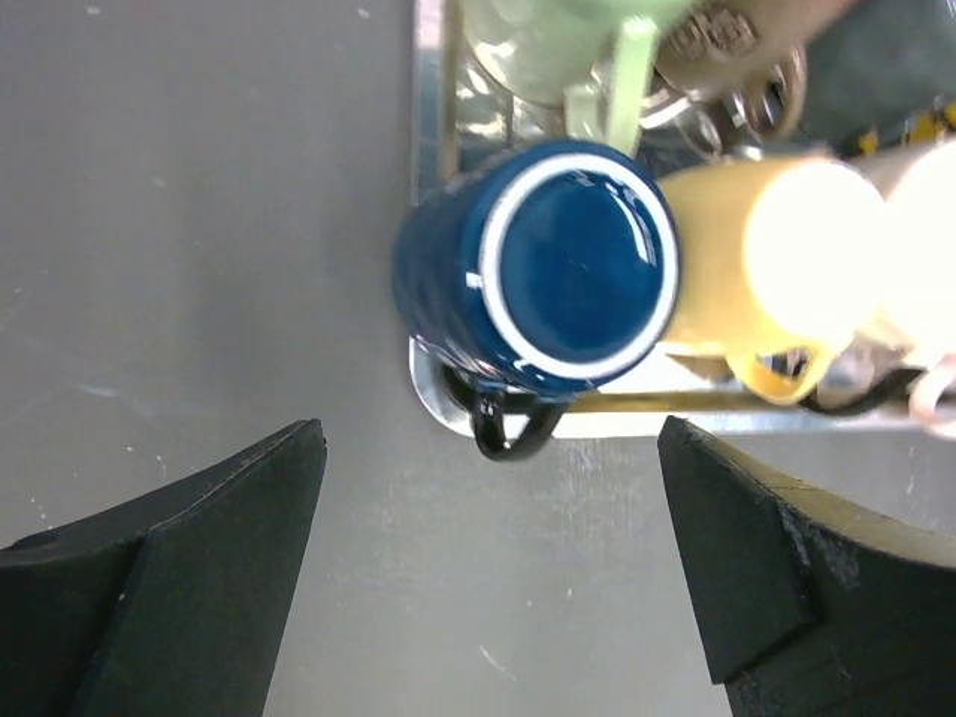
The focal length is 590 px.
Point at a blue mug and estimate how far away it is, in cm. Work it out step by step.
Position in the image: (535, 280)
Endpoints: (478, 169), (606, 381)
Apparent size = √((606 − 478)² + (381 − 169)²) = 248 px
Actual size ≈ 7.8 cm
Distance from the camera = focal length × actual size ÷ apparent size = 590 × 7.8 ÷ 248 = 18.6 cm
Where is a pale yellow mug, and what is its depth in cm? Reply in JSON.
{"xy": [784, 238], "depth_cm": 18.3}
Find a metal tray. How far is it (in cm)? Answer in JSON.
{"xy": [466, 118], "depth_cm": 26.0}
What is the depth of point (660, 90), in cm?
27.8
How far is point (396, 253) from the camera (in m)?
0.241
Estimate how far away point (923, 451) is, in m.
0.330
